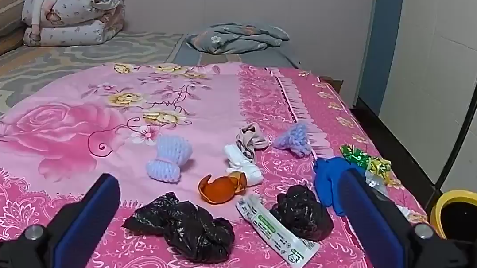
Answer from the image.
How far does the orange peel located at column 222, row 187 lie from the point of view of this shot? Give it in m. 0.367 m
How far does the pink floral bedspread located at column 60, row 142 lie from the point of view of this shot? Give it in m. 0.446 m
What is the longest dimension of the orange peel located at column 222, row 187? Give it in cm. 6.9 cm
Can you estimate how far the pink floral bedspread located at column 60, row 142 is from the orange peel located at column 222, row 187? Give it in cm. 32.5 cm
